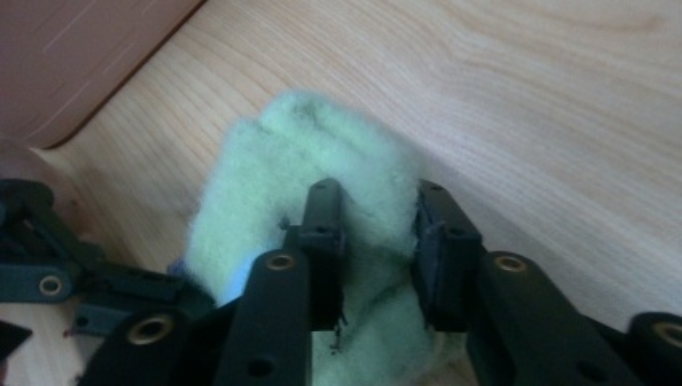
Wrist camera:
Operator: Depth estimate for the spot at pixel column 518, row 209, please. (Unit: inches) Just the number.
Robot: 4.5
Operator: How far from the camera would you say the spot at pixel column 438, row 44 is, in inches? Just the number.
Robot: 5.8
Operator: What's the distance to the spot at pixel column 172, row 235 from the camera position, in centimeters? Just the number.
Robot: 15.5
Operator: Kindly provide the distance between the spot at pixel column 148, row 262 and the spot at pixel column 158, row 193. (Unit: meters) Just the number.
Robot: 0.033
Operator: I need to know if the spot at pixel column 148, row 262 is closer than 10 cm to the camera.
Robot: No
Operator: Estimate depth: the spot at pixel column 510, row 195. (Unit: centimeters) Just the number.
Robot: 11.7
